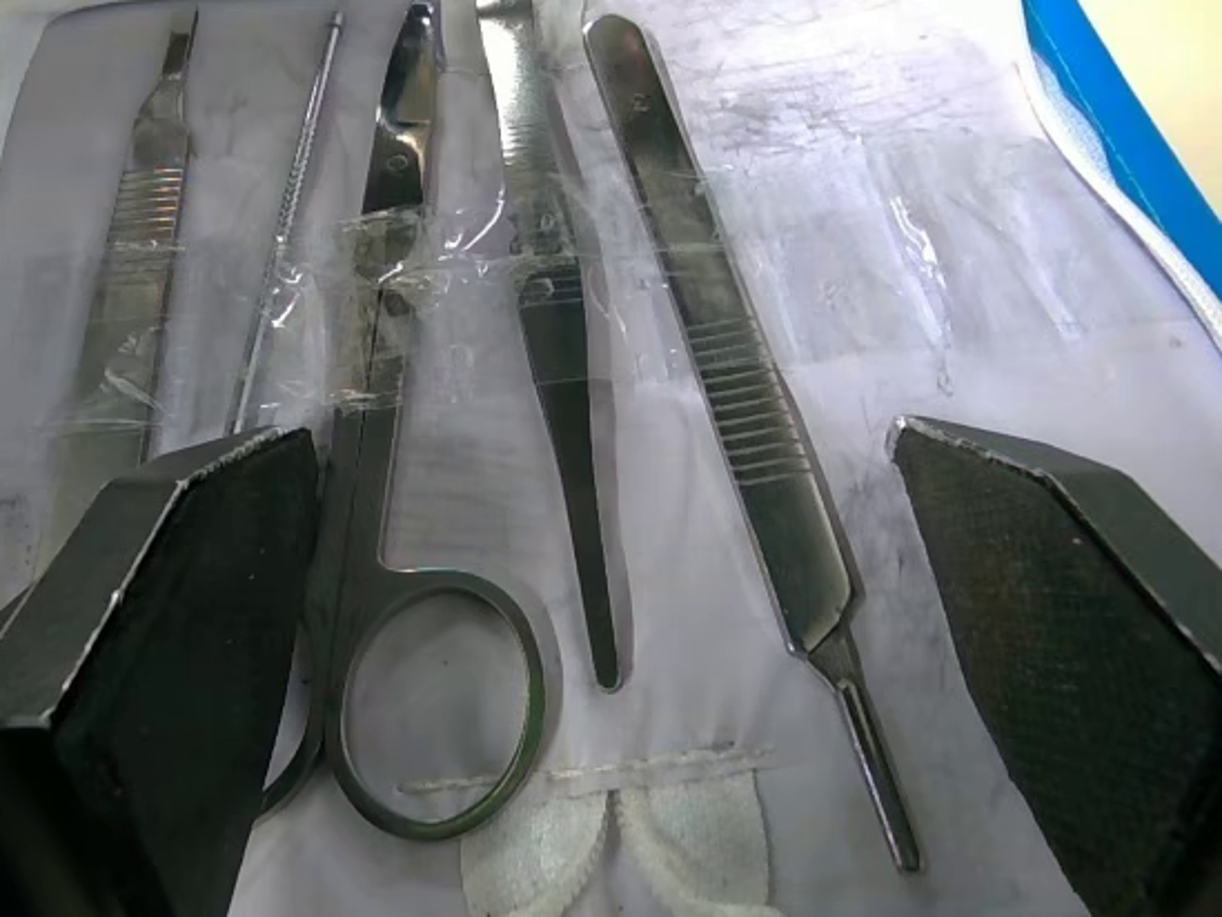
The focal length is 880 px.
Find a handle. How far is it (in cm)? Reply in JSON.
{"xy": [417, 582], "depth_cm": 9.5}
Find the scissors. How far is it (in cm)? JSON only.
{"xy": [359, 593], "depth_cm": 9.5}
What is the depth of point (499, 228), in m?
0.12
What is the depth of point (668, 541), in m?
0.10
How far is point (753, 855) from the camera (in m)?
0.08
